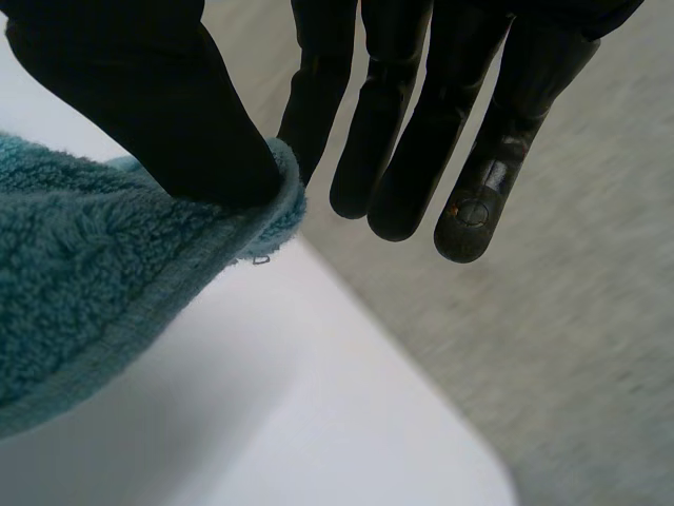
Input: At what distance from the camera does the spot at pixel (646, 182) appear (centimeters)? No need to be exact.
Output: I'd say 49 centimeters.
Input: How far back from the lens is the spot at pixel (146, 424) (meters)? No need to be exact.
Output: Its depth is about 0.31 meters.
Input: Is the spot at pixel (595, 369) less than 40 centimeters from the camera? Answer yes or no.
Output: No.
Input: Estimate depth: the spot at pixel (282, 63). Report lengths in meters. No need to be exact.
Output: Maybe 0.59 meters.
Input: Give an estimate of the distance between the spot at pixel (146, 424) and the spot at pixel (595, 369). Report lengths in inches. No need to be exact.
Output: I get 21 inches.
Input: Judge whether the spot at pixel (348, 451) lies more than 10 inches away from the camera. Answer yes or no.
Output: Yes.
